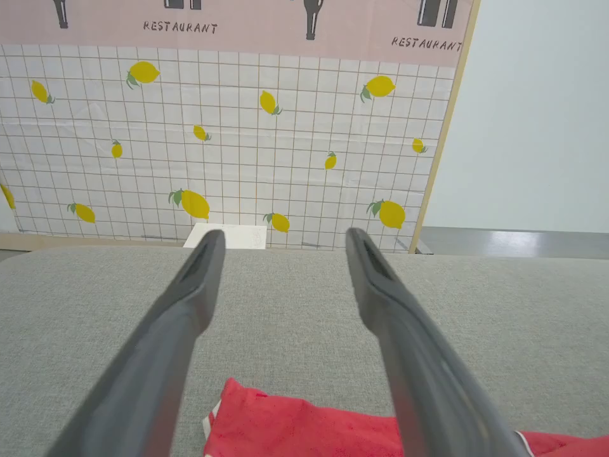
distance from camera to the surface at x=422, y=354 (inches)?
2.8 in
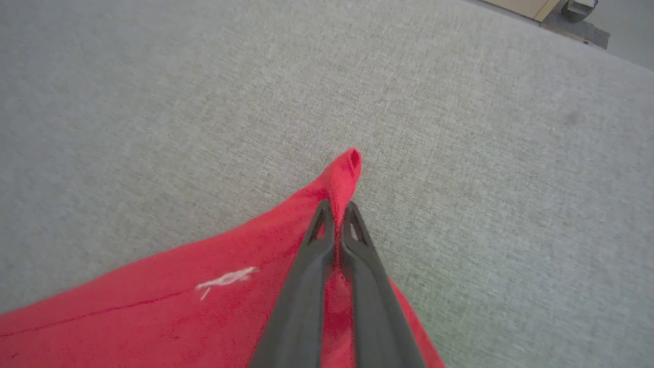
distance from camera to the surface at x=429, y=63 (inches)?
5.7 in
